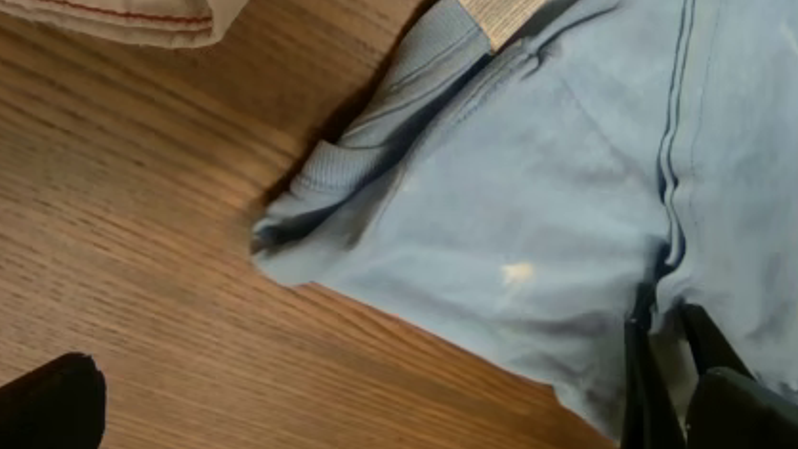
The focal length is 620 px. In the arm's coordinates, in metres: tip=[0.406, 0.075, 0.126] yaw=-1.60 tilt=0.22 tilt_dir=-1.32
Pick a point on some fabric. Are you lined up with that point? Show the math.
Fabric: at (728, 136)
Spot straight below the gripper: (317, 122)
Error right in the image ~ 0.160 m
Error up in the image ~ -0.012 m
Image right, in the arm's axes = (cos(yaw), sin(yaw)) = (cos(-1.60), sin(-1.60)) = (-0.029, -1.000)
Image up, in the arm's axes = (-sin(yaw), cos(yaw)) = (1.000, -0.029)
Move = error right * image right + error up * image up = 0.160 * (-0.029, -1.000) + (-0.012) * (1.000, -0.029) = (-0.017, -0.160) m
Goal = tip + move = (0.406, 0.075) + (-0.017, -0.160) = (0.389, -0.085) m
Length of the move = sqrt((-0.017)**2 + (-0.160)**2) = 0.161 m
Lined up (within 0.02 m)? 0.161 >= 0.02, so no
